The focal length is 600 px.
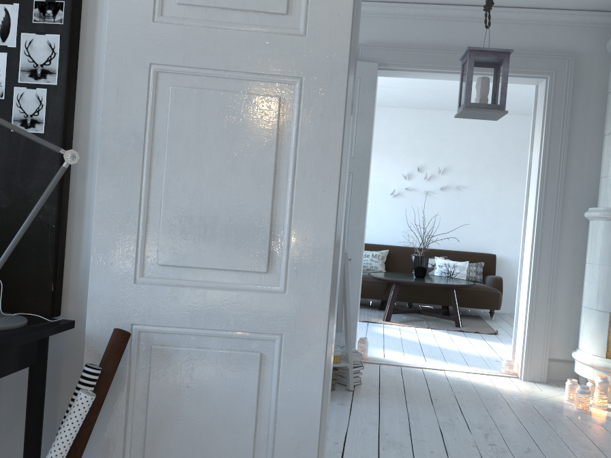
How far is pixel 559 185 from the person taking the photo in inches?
179

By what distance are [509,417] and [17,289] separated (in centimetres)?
292

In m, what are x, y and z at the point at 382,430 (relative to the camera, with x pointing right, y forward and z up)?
(0.42, 3.24, -1.09)

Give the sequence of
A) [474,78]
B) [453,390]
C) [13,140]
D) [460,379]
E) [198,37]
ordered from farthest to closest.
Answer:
[460,379] → [453,390] → [474,78] → [13,140] → [198,37]

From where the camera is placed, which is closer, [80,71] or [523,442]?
[80,71]

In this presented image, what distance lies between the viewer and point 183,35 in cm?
167

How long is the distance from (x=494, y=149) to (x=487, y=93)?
18.9ft

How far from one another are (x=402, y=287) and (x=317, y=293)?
616 cm

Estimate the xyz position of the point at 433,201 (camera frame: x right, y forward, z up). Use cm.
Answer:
(183, 861, 39)

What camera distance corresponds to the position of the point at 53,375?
1.88m

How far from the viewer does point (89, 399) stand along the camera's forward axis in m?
1.45

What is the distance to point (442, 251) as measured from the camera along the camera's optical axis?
837 cm

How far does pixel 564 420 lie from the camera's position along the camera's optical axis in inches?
143

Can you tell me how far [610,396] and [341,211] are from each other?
10.5 ft

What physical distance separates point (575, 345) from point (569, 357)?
0.11 meters

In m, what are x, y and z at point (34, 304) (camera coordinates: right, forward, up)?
(-0.81, 1.82, -0.23)

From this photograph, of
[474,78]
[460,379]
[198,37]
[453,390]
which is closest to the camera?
[198,37]

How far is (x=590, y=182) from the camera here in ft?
15.0

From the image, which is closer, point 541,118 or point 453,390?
point 453,390

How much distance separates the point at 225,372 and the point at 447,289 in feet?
20.7

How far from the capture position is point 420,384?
423 centimetres

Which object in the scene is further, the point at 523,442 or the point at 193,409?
the point at 523,442

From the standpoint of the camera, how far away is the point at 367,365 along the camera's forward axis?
15.4 ft
